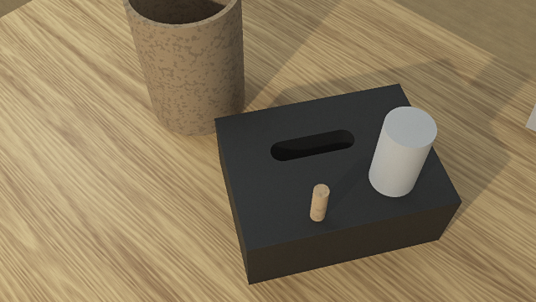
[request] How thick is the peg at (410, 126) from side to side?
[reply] ~1 inch
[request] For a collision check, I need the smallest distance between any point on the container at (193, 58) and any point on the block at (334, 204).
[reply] ~1 inch
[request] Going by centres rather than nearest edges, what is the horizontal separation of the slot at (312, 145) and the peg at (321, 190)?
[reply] ~2 inches
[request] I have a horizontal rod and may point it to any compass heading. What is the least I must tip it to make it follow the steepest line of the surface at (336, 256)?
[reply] ~90°
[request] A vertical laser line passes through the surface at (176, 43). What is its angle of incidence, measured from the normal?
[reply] ~90°
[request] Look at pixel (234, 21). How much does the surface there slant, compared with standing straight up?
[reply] ~0°
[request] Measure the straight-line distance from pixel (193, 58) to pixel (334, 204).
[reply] ~5 inches
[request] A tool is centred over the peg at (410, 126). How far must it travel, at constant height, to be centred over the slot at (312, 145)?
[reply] ~2 inches
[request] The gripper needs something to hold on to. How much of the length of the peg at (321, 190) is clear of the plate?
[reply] ~1 inch
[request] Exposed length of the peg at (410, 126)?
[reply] ~2 inches
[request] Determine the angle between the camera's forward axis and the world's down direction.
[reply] ~35°
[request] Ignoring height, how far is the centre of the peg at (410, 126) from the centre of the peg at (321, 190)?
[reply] ~2 inches
